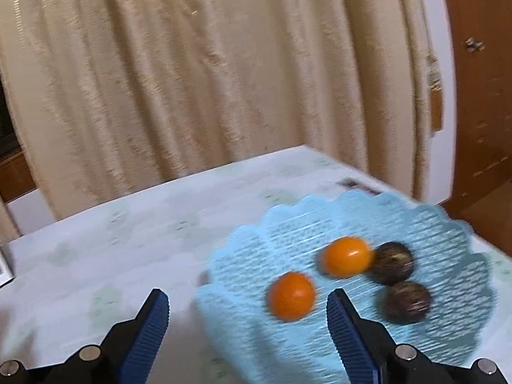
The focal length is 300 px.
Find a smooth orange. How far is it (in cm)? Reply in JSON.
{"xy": [292, 294], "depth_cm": 21.0}
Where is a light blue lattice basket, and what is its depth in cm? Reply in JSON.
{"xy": [292, 361], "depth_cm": 19.0}
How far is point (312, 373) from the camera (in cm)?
17.8
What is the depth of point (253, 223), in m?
0.377
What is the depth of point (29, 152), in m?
0.546
